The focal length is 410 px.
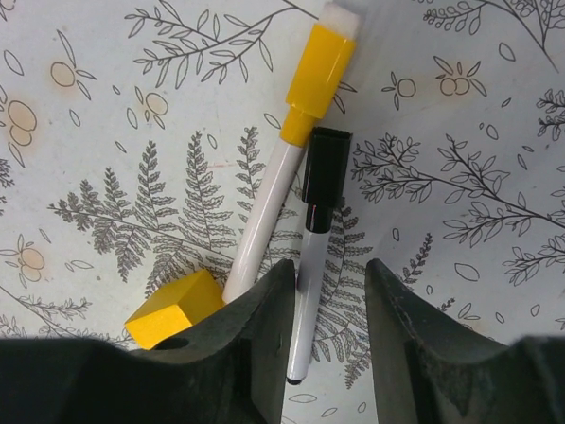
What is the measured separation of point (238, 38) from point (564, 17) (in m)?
0.097

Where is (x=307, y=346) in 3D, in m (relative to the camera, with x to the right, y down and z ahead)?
(0.010, 0.054, 0.162)

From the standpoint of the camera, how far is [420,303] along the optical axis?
0.095m

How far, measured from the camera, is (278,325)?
0.099 metres

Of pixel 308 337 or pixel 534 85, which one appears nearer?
pixel 534 85

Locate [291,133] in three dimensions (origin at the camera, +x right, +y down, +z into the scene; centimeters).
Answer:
(0.3, -2.4, 12.8)

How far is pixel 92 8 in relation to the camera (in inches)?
5.46

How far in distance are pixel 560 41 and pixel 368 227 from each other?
82 millimetres

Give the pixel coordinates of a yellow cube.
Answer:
(174,307)

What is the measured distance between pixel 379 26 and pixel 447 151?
44mm

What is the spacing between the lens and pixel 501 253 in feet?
0.447

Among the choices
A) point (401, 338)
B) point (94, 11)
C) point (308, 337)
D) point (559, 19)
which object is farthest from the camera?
point (308, 337)

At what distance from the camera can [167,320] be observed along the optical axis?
14.6cm

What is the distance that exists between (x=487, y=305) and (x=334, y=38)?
0.108 metres

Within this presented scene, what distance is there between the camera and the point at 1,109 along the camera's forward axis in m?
0.160

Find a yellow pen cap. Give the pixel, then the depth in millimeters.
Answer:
(319, 70), 118 millimeters

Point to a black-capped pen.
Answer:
(309, 297)

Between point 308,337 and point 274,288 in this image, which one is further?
point 308,337

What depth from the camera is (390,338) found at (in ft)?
0.253

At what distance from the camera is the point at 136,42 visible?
139 millimetres
